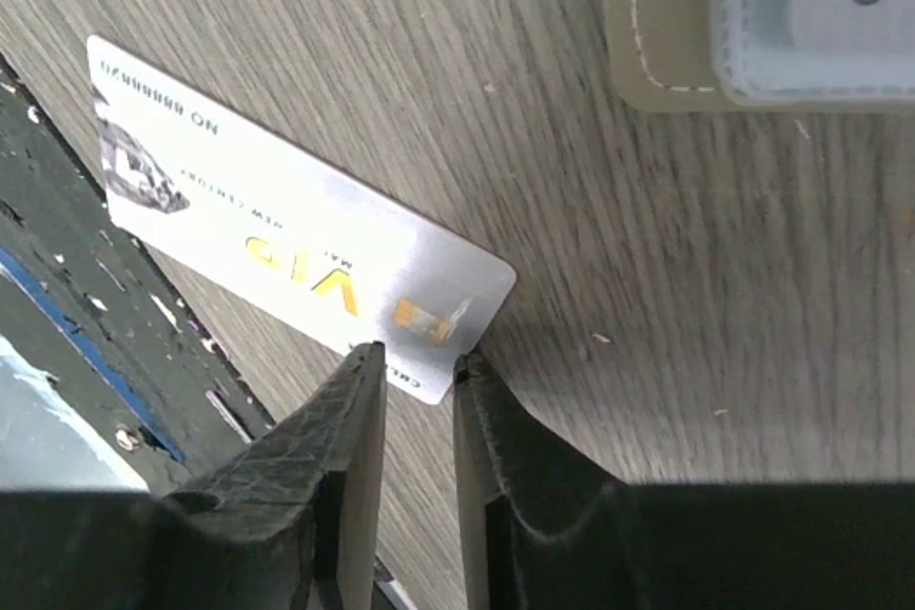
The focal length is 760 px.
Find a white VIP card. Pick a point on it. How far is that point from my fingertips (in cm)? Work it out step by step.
Where the fingertips would meet: at (416, 364), depth ≈ 14.9 cm
White VIP card: at (253, 211), depth ≈ 14.5 cm
Forward = object depth − fingertip depth = 14.5 − 14.9 = -0.4 cm
Right of the fingertips ≈ -3.1 cm
Down from the fingertips ≈ -3.0 cm
Distance = √(forward² + right² + down²) = √((-0.4)² + (-3.1)² + (-3.0)²) = 4.3 cm
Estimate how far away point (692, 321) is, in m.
0.12
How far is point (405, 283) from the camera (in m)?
0.14
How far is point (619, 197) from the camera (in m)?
0.10
